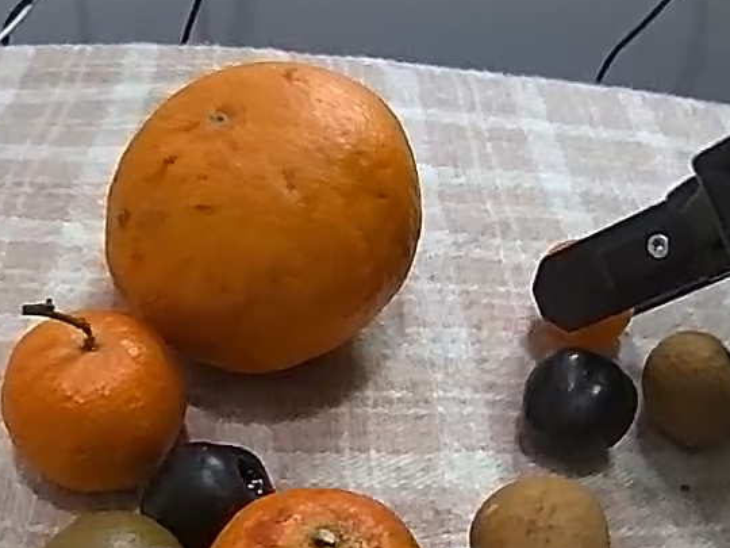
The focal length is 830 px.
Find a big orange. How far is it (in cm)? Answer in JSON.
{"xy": [265, 195], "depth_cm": 15.8}
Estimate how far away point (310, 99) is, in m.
0.169
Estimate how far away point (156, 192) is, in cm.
16.6
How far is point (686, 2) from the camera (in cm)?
44.4
